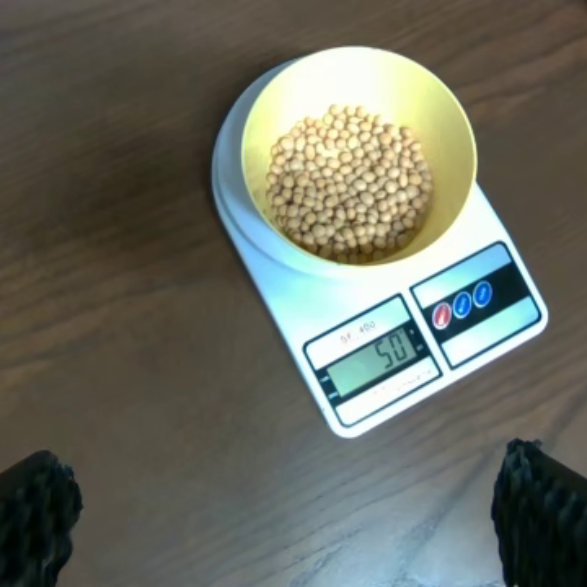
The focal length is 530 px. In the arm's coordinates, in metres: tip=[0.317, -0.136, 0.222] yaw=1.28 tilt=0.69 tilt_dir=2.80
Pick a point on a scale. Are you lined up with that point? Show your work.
Scale: at (416, 353)
Going straight down, the gripper lands at: (269, 438)
Gap right in the picture ≈ 0.086 m
Gap up in the picture ≈ 0.050 m
Picture right, in the arm's axes = (cos(yaw), sin(yaw)) = (cos(1.28), sin(1.28)) = (0.287, 0.958)
Picture up, in the arm's axes = (-sin(yaw), cos(yaw)) = (-0.958, 0.287)
Move = gap right × picture right + gap up × picture up = 0.086 × (0.287, 0.958) + 0.050 × (-0.958, 0.287) = (-0.023, 0.097) m
Target = tip + move = (0.317, -0.136) + (-0.023, 0.097) = (0.294, -0.039) m
Length of the move = √((-0.023)² + 0.097²) = 0.100 m
Lined up (within 0.02 m)? 0.100 ≥ 0.02, so no
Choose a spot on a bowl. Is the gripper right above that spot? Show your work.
Bowl: at (455, 139)
Going straight down, the gripper lands at: (269, 438)
Gap right in the picture ≈ 0.095 m
Gap up in the picture ≈ 0.156 m
Picture right, in the arm's axes = (cos(yaw), sin(yaw)) = (cos(1.28), sin(1.28)) = (0.287, 0.958)
Picture up, in the arm's axes = (-sin(yaw), cos(yaw)) = (-0.958, 0.287)
Move = gap right × picture right + gap up × picture up = 0.095 × (0.287, 0.958) + 0.156 × (-0.958, 0.287) = (-0.122, 0.136) m
Target = tip + move = (0.317, -0.136) + (-0.122, 0.136) = (0.195, 0.000) m
Length of the move = √((-0.122)² + 0.136²) = 0.183 m
Lined up (within 0.02 m)? 0.183 ≥ 0.02, so no
